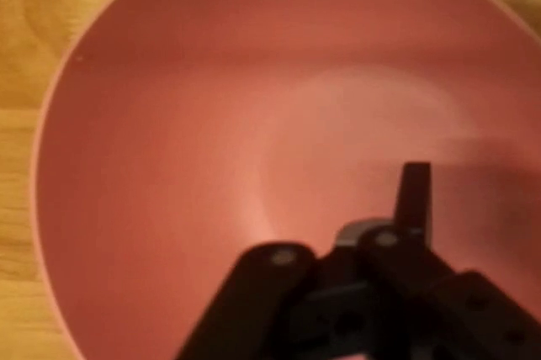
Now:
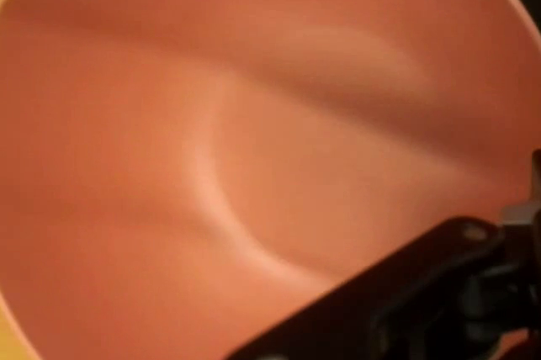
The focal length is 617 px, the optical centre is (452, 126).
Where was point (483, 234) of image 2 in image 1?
on the gripper
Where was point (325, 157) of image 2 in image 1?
out of view
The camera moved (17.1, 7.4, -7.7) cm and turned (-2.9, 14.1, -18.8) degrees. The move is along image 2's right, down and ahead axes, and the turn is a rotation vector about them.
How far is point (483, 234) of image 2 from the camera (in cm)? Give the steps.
Same point in image 1: it moves with the camera, so can't triangulate
Depth by eye ≈ 12.0 cm
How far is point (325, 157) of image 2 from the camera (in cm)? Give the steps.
Same point in image 1: out of view, so can't triangulate
Depth by eye ≈ 22.9 cm
